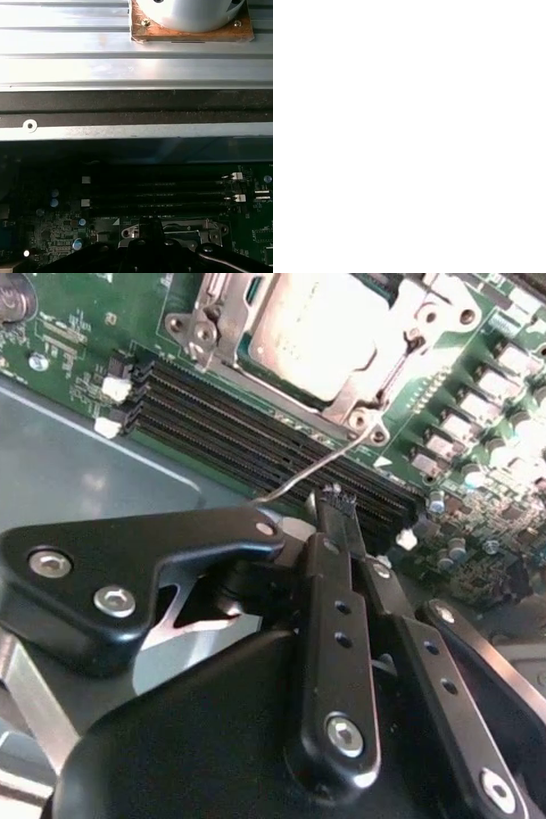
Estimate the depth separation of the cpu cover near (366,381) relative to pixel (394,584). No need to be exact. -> 49 millimetres
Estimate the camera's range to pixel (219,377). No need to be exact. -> 189 millimetres
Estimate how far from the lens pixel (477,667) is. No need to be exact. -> 103 millimetres
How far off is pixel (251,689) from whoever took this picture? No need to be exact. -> 73 millimetres
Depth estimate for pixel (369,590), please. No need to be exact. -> 114 millimetres
